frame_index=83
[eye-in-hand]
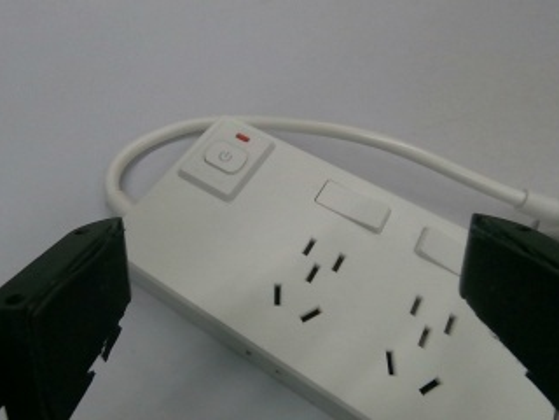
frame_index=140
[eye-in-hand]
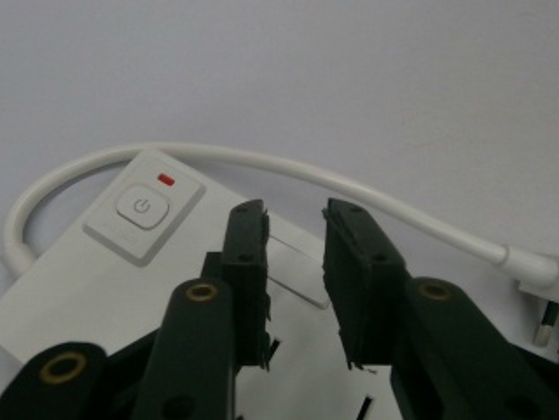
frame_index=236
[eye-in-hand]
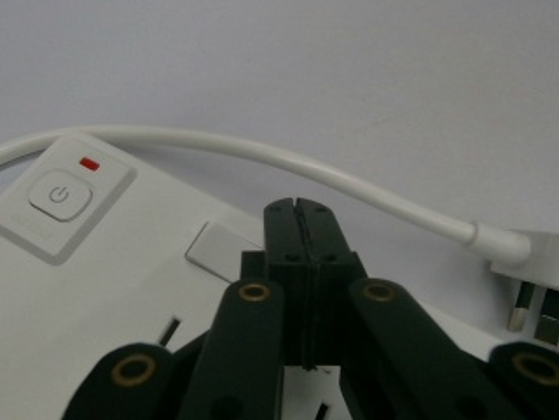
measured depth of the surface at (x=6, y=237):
4.2 inches
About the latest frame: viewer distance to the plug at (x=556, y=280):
4.5 inches
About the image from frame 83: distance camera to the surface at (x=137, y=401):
5.4 inches
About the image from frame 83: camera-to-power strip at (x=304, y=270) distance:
5.7 inches
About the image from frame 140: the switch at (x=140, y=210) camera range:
5.2 inches
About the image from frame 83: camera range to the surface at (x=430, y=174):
8.2 inches
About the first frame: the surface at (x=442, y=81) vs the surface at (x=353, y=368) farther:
the surface at (x=442, y=81)
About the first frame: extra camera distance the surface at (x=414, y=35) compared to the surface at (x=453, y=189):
2.7 inches
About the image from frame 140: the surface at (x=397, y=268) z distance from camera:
3.0 inches
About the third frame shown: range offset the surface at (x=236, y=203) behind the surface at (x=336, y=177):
0.9 inches
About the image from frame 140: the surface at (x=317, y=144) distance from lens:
7.5 inches
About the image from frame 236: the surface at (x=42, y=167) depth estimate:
4.6 inches
